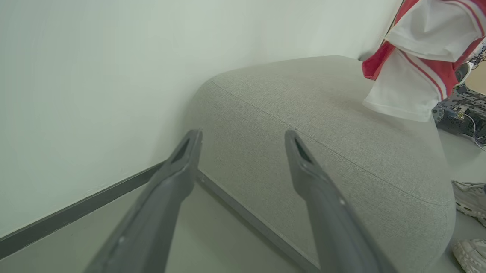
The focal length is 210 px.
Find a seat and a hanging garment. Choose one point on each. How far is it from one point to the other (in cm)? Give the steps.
Seat: pixel (330, 115), depth ≈ 39.0 cm
Hanging garment: pixel (428, 50), depth ≈ 30.5 cm
Difference in the image plane ≈ 15.3 cm
Depth difference = 39.0 − 30.5 = 8.5 cm
Distance = √(difference in the image plane² + depth difference²) = √(15.3² + 8.5²) = 17.5 cm
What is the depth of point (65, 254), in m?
0.380
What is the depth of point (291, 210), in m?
0.382
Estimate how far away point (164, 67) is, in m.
0.437
